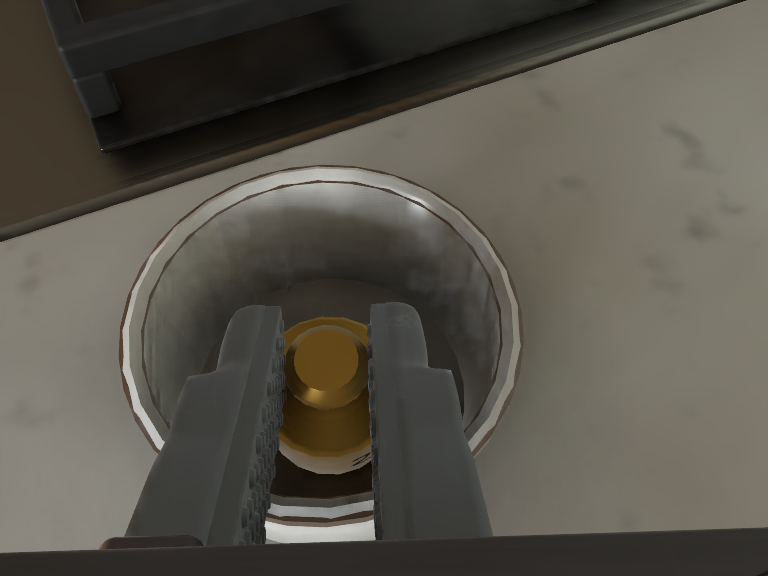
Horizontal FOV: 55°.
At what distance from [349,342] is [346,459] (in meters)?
0.031

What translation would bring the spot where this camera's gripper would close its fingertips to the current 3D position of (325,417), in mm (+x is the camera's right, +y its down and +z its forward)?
(-1, 17, 3)

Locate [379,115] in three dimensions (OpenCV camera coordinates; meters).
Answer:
(-0.002, -0.063, 0.268)

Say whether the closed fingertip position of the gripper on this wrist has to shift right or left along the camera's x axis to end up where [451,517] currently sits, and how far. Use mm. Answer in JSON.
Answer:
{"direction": "right", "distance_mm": 21}

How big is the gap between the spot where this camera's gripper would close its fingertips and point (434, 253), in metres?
0.043

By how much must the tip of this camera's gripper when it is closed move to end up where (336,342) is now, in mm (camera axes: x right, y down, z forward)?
(2, -1, -5)

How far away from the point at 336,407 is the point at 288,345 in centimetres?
2.4

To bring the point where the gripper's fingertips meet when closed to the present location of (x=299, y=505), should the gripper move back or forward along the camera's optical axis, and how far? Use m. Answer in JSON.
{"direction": "back", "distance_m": 0.022}

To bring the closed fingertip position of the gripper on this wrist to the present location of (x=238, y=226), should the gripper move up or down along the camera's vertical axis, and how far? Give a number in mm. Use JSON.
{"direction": "up", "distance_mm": 28}

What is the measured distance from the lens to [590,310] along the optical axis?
219mm

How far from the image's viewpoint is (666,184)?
0.802 ft

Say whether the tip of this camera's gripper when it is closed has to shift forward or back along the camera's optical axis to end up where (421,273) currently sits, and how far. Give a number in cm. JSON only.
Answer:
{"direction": "forward", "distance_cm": 3.8}

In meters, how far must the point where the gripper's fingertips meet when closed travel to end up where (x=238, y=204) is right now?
0.044

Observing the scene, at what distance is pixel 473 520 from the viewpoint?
0.096 metres

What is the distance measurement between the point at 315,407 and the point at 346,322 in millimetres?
27

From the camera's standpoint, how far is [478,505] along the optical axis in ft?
0.324

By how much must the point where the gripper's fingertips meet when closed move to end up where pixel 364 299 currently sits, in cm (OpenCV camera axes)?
(0.7, -0.9, 5.1)

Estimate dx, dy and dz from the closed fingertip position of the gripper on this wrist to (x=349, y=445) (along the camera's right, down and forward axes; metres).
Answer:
(0.005, 0.023, 0.002)

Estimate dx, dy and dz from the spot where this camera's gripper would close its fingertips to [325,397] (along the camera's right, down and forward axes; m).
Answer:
(0.000, 0.010, -0.009)

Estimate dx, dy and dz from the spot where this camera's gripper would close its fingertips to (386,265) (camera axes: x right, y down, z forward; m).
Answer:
(0.013, -0.019, 0.044)
